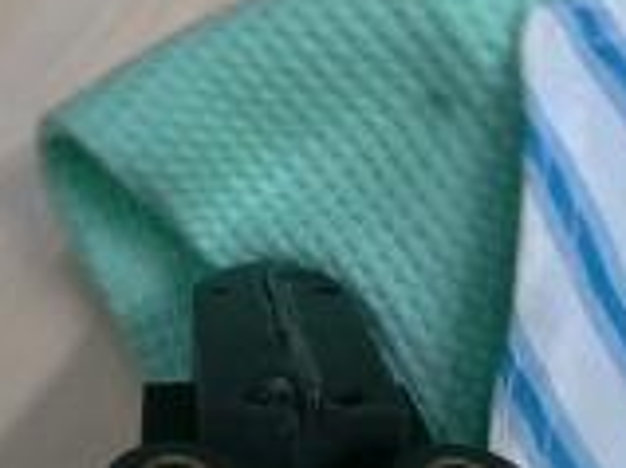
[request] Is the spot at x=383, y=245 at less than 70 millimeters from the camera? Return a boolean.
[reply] False
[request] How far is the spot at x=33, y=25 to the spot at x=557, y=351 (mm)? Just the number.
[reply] 87
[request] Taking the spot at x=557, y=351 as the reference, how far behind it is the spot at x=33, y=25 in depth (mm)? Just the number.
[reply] 35
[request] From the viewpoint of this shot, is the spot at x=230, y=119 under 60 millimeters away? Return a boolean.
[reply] False
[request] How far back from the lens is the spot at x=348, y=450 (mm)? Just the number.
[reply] 76
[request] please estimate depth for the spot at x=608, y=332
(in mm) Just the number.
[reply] 92
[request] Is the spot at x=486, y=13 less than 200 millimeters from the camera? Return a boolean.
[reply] True
